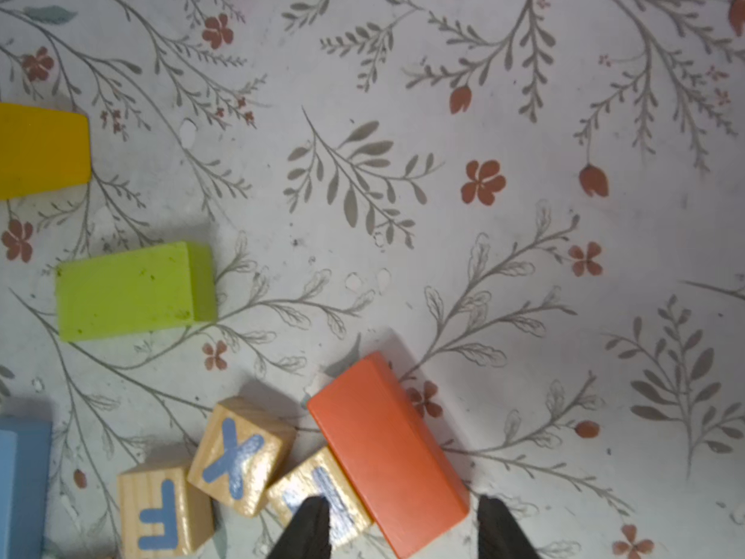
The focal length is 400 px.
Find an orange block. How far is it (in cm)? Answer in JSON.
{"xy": [386, 452], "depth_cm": 13.9}
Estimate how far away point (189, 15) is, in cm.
17.4
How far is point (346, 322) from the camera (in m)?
0.158
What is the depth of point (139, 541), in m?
0.152
